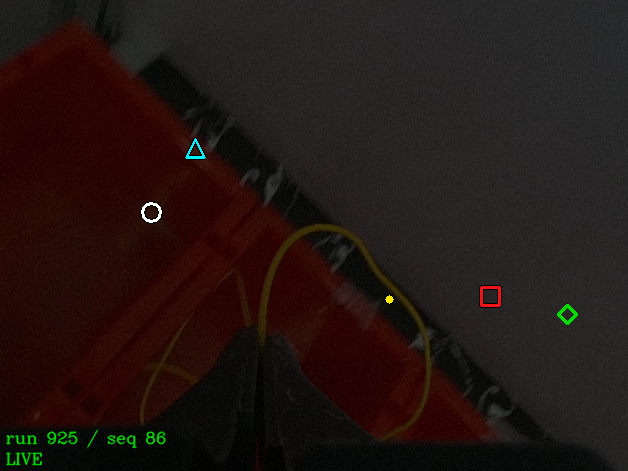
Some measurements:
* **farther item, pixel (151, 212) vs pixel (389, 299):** pixel (389, 299)
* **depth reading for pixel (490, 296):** 36 cm
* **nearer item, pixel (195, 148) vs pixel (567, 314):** pixel (195, 148)
